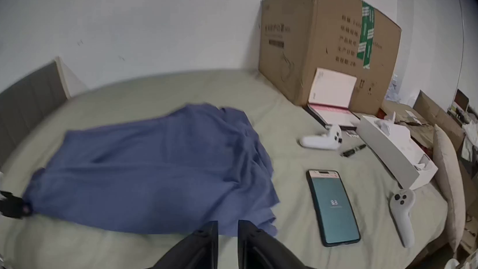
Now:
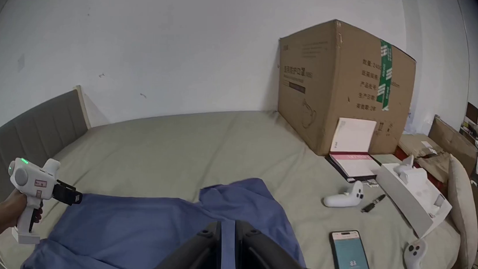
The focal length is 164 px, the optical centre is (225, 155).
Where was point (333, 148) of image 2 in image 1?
[311, 99]
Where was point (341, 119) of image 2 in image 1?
[319, 70]
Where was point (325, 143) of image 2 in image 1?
[302, 93]
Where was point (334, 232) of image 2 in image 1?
[311, 170]
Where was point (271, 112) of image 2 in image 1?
[252, 70]
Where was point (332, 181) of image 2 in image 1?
[309, 125]
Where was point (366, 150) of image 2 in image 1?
[346, 105]
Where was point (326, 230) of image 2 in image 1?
[303, 168]
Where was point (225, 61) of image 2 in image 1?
[205, 20]
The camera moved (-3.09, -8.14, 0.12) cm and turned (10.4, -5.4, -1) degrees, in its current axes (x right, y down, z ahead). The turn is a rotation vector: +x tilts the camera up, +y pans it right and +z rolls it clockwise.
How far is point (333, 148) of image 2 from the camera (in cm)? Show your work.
In image 1: (311, 99)
Lens distortion: too large to triangulate
Estimated depth ≈ 54.7 cm
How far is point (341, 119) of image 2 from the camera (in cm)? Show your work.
In image 1: (319, 70)
Lens distortion: too large to triangulate
Estimated depth ≈ 48.7 cm
